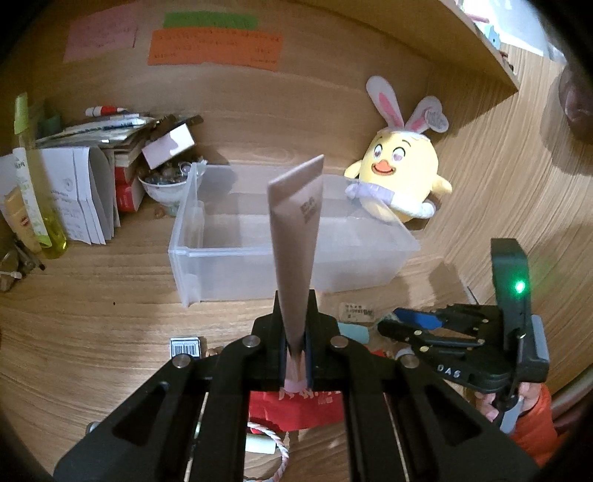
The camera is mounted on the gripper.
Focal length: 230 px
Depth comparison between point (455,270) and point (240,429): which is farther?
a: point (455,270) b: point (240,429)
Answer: a
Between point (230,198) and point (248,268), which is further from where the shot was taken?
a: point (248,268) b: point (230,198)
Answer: b
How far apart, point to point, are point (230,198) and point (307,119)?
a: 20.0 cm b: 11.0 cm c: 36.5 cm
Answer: a
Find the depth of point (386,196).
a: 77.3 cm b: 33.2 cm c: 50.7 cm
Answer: b
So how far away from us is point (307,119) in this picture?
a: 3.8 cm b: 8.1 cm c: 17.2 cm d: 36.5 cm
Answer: d
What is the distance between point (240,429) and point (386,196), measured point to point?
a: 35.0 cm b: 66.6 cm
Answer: a
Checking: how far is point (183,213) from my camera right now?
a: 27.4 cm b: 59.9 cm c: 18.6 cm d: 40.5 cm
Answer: c
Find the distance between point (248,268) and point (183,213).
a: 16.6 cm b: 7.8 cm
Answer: b
